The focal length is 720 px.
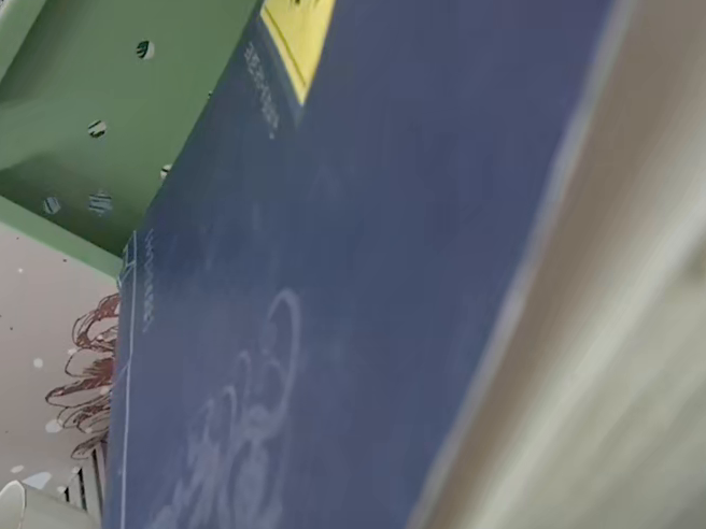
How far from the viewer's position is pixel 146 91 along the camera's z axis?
0.764 ft

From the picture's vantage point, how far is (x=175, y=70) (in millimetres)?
235

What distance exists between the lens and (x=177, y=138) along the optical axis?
246mm

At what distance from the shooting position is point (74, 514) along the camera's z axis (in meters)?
0.679

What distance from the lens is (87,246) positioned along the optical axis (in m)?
0.236

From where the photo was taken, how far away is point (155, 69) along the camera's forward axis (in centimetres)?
23.1

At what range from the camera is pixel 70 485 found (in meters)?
0.815

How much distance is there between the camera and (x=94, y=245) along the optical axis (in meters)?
0.238

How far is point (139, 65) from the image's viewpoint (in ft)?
0.746
